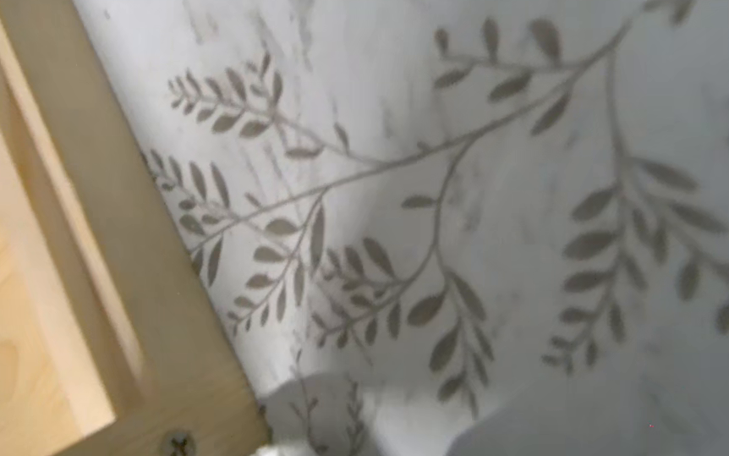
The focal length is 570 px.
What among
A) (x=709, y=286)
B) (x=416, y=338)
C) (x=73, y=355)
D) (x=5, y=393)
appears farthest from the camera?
(x=5, y=393)

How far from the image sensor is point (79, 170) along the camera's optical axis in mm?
127

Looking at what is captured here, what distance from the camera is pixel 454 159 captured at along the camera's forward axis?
0.280ft

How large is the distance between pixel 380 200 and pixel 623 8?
0.146 ft

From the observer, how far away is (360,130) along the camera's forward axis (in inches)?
3.73

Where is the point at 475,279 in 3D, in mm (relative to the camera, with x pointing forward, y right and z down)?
(87, 17, 7)

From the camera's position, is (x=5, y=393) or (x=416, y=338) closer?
(x=416, y=338)

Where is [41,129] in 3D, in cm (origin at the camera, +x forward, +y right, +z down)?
(12.7, -7.4, -2.1)

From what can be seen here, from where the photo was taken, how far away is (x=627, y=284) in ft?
0.243

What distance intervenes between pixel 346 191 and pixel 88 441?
63 millimetres

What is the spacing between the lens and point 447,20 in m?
0.081

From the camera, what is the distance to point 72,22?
5.56 inches

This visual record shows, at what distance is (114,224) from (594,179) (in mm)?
100

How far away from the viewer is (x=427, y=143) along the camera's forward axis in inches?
3.44

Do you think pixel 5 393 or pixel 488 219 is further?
pixel 5 393

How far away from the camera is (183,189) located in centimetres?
13.0

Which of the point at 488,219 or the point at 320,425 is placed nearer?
the point at 488,219

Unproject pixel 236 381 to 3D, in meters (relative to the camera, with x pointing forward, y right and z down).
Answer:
(0.126, -0.028, 0.031)

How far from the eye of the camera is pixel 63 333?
0.123m

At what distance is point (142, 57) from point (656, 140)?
0.110 meters

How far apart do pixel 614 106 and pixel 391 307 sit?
0.153 feet

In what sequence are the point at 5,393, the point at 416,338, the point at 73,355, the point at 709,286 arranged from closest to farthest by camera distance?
the point at 709,286 < the point at 416,338 < the point at 73,355 < the point at 5,393
